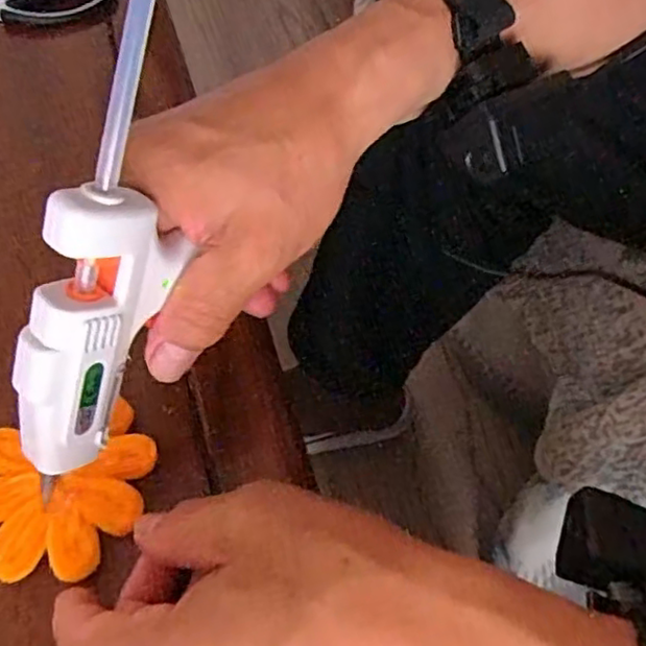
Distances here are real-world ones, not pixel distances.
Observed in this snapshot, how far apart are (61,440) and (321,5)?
1092mm

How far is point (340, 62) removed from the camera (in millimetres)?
255

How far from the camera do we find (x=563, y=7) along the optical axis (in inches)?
11.65

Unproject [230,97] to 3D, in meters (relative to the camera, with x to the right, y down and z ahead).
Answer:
(-0.036, -0.087, 0.249)

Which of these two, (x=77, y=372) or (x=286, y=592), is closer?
(x=286, y=592)

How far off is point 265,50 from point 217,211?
38.99 inches

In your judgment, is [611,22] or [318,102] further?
[611,22]

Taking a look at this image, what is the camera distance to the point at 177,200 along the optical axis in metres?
0.241

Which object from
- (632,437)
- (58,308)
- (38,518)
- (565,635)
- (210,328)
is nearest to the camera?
(565,635)

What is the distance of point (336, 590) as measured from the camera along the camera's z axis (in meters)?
0.210

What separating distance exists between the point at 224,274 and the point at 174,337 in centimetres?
3.2

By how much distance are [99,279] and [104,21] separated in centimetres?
30.5

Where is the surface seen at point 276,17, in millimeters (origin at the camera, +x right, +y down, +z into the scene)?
(-84, -535, 1125)

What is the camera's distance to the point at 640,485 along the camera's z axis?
0.519 meters

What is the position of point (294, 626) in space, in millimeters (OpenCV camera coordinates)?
(-9, 87, 205)

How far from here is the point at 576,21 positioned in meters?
0.303

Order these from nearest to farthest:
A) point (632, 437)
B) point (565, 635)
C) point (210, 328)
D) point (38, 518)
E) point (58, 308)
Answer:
point (565, 635) → point (58, 308) → point (210, 328) → point (38, 518) → point (632, 437)

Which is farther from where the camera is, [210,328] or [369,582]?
[210,328]

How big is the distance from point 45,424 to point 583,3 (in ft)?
0.954

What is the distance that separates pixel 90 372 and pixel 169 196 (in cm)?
7.0

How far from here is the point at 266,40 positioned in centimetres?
112.8

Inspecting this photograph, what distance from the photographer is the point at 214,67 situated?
1.098 metres

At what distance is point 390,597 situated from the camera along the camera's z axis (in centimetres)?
21.0
